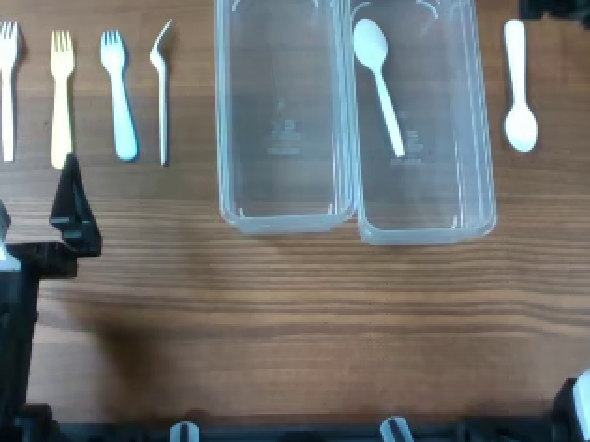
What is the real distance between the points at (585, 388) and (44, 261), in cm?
44.4
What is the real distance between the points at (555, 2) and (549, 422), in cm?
36.4
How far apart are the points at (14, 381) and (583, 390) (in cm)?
44.8
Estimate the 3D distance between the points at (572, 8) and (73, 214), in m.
0.472
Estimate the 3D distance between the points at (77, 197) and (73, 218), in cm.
5.6
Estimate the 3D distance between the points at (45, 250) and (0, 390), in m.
0.110
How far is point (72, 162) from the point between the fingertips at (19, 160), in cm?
5.3
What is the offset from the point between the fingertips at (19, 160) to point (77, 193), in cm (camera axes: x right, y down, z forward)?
5.4, 2.9, -1.3
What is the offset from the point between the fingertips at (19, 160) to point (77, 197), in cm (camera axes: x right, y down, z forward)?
5.4, 3.2, -1.3
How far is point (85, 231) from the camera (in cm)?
70.2
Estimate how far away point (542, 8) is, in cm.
76.9
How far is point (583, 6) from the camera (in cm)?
76.1
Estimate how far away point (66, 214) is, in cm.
68.6
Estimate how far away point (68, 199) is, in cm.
69.8
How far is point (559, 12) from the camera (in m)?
0.769
